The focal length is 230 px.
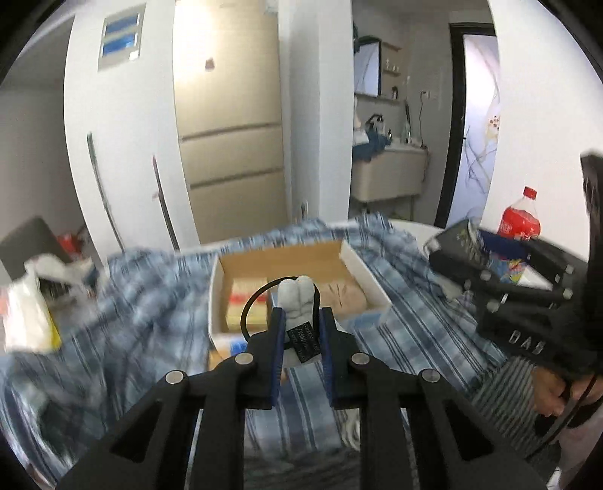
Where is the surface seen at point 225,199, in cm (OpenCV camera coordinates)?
(-39.0, -27.9, 112.1)

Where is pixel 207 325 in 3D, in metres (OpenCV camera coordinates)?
(-0.132, 0.099, 0.294)

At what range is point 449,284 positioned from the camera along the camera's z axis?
0.442ft

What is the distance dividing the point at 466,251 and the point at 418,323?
194 millimetres

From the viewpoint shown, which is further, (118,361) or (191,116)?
(191,116)

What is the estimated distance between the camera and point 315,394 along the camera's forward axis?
0.748ft

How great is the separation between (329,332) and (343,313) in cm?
20.3

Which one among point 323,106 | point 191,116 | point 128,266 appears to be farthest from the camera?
point 323,106

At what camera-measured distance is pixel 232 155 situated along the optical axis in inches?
40.15

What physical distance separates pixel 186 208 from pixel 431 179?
2.098 meters

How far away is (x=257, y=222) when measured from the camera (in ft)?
4.148

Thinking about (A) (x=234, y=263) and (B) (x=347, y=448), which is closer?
(B) (x=347, y=448)

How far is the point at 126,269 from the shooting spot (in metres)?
0.363

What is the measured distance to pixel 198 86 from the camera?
76.8cm

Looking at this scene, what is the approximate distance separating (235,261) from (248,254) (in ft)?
0.087

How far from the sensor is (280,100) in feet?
3.147

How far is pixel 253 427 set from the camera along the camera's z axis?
7.37 inches
